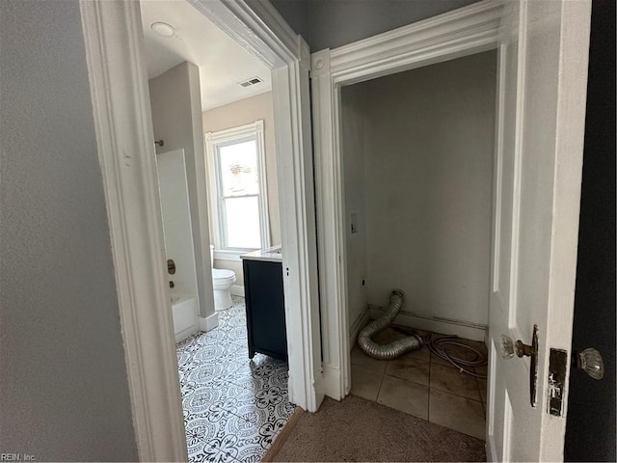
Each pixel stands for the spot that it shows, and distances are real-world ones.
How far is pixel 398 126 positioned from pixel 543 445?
7.71 ft

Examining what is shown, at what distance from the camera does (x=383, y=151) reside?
237cm

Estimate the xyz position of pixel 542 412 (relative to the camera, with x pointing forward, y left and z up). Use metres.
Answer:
(0.44, -0.42, -0.33)

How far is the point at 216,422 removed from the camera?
1.45 metres

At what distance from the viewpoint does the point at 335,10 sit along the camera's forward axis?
1.33 m

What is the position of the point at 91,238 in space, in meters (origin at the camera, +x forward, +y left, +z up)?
(0.50, 0.45, -0.01)

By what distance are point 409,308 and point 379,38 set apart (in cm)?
221

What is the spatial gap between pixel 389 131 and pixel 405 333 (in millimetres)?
1931

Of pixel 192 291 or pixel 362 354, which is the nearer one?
pixel 362 354

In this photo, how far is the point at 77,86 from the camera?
48 centimetres

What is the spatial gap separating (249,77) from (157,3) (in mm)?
1127

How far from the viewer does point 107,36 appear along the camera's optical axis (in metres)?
0.51

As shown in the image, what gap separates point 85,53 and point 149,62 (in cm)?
245

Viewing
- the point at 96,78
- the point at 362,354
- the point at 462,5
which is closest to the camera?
the point at 96,78

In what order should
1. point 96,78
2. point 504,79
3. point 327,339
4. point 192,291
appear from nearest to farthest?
1. point 96,78
2. point 504,79
3. point 327,339
4. point 192,291

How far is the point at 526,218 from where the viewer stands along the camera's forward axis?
1.96ft

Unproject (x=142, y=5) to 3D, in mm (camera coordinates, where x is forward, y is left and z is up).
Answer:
(1562, 1069, 1453)

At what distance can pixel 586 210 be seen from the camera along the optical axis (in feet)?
2.08

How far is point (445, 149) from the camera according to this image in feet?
6.99

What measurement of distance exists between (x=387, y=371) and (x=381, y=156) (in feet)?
6.16

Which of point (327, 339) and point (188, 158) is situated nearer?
point (327, 339)

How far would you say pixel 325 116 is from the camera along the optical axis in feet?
4.48

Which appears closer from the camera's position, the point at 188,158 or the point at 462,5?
the point at 462,5
